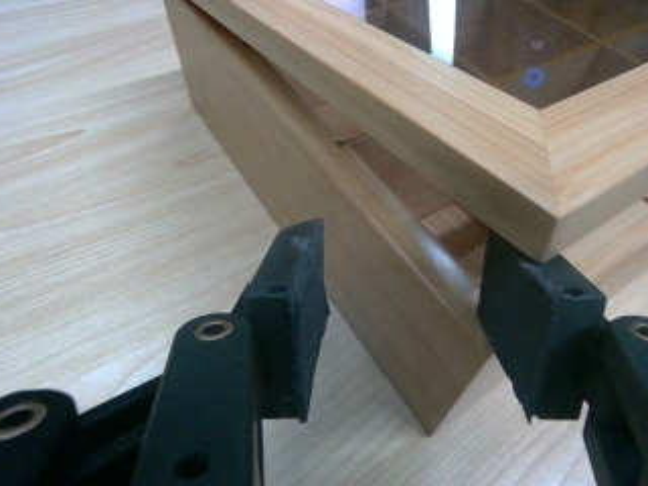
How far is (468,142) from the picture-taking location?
7.6 centimetres

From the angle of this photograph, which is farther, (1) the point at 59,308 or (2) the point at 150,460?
(1) the point at 59,308

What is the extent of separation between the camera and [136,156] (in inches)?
9.78

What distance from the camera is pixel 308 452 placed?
0.511 feet

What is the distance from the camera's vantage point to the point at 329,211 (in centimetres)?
14.5

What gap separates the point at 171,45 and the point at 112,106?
74 millimetres

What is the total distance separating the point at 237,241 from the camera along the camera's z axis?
213 millimetres

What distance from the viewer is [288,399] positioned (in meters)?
0.08

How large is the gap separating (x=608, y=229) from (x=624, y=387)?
7.9 cm

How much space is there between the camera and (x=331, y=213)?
14.3 cm

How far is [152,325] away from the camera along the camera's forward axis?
0.19 meters

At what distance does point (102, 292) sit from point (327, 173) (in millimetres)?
125

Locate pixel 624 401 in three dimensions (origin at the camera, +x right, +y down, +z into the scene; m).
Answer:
(0.041, 0.022, 0.056)

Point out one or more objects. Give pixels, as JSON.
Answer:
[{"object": "glass-paned lid", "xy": [503, 122]}]

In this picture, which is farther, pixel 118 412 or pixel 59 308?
pixel 59 308

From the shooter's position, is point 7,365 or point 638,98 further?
point 7,365

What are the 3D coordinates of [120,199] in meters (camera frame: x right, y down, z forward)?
(-0.101, -0.022, 0.229)

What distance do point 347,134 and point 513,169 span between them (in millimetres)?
74
